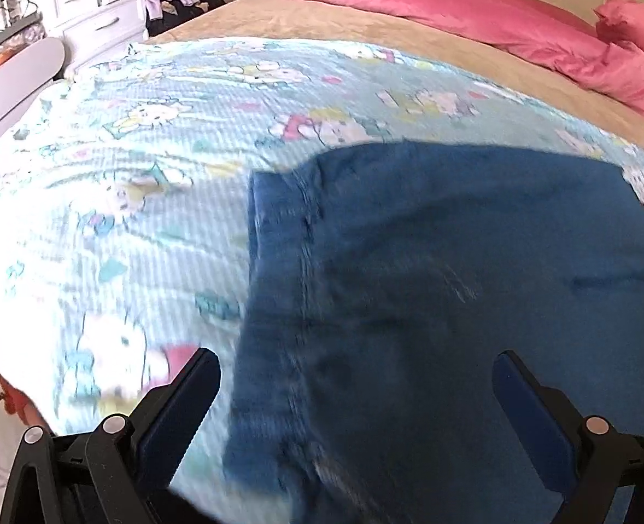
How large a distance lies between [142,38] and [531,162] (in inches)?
68.71

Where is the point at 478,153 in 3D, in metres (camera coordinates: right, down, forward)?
(0.148, -0.105, 0.286)

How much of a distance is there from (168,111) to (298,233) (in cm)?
28.7

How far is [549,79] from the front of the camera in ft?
1.77

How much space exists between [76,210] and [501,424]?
0.37 m

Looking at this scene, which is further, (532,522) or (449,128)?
(449,128)

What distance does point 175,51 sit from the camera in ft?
1.73

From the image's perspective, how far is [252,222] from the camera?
0.23 m

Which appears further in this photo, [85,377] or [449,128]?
[449,128]

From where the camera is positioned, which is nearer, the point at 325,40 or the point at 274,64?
the point at 274,64

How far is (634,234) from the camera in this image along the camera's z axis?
0.24 metres

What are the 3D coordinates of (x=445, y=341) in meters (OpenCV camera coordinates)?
(0.068, 0.044, 0.173)

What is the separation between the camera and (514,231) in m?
0.23

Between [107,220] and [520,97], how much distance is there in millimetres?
581

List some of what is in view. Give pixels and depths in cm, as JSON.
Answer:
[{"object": "pink duvet", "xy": [497, 20], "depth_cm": 61.8}, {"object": "light blue cartoon-print sheet", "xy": [141, 162], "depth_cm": 29.9}]

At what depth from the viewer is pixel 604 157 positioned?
0.34 m

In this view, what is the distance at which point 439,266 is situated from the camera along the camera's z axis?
205 mm

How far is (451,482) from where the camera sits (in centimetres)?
12.4
